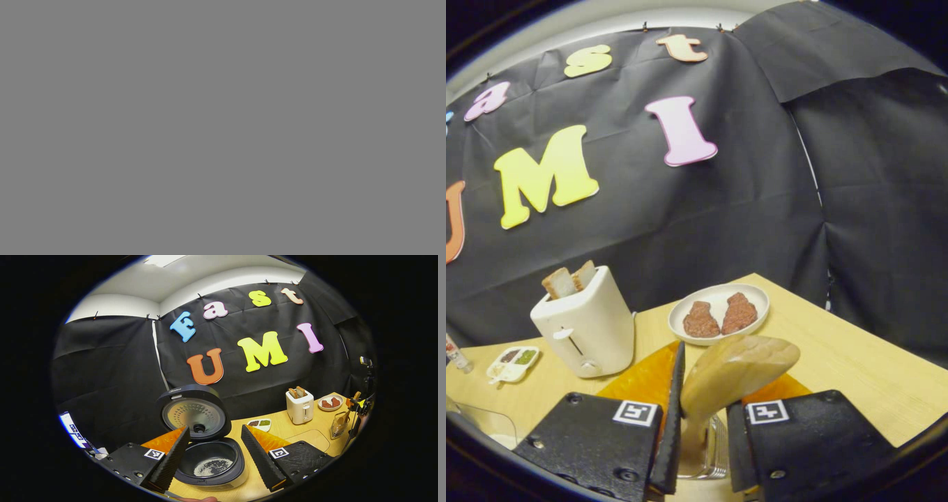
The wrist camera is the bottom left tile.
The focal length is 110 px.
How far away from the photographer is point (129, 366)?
0.715m

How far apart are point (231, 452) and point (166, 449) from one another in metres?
0.292

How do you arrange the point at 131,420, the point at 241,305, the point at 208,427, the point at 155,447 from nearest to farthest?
the point at 155,447
the point at 208,427
the point at 131,420
the point at 241,305

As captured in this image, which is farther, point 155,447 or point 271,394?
point 271,394

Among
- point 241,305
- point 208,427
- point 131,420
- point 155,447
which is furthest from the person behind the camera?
point 241,305

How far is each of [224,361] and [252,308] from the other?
0.618m

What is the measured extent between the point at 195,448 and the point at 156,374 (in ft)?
2.866

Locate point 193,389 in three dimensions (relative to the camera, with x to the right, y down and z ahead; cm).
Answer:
(-5.5, 2.5, 24.1)

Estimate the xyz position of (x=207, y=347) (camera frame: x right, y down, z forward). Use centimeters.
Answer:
(-8.4, -29.3, 86.9)

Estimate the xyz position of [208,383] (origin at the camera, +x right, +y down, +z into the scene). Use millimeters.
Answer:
(-73, 38, 872)

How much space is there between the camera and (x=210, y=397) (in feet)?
0.830

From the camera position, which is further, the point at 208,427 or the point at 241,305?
the point at 241,305

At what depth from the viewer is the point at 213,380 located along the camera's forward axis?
863mm

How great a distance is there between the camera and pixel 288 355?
2.266ft

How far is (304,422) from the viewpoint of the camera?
14.75 inches

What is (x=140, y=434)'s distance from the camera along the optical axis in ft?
2.141

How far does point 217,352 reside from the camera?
85.4 cm

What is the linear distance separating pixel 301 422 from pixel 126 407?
3.862 feet

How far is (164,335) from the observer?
0.969 m

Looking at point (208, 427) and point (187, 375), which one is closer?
point (208, 427)

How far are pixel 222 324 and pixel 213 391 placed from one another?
806 mm

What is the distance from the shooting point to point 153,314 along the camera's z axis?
1122 mm

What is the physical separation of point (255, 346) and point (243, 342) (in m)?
0.095
